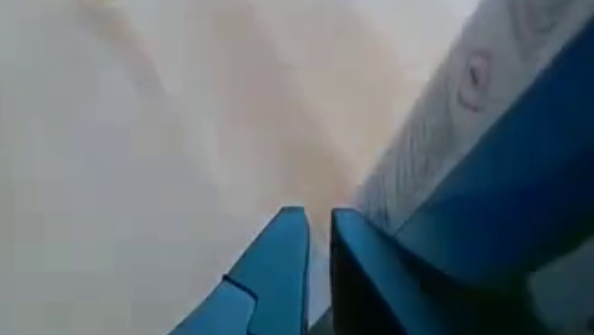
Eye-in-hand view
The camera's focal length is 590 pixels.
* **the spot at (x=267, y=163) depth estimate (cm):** 18.6
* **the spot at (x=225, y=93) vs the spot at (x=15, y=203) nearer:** spot at (x=15, y=203)
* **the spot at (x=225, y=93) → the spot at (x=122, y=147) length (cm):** 4.0
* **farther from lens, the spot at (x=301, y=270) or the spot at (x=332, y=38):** spot at (x=332, y=38)
